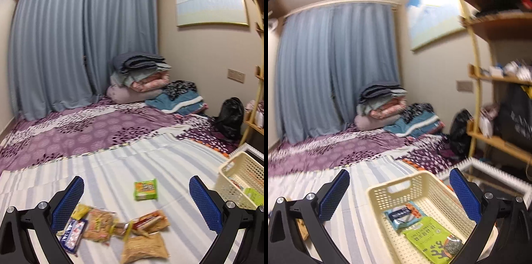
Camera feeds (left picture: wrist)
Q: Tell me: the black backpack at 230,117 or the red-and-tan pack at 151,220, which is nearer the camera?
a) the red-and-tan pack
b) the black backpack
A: a
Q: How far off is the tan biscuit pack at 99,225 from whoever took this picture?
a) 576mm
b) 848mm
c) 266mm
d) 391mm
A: c
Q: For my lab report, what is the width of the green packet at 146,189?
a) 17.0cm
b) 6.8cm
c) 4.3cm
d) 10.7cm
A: b
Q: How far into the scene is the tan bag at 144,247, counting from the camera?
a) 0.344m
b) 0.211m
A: b
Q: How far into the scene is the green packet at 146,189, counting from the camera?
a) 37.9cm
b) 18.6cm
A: a
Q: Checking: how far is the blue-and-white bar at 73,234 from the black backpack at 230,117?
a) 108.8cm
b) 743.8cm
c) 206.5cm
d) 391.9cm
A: a
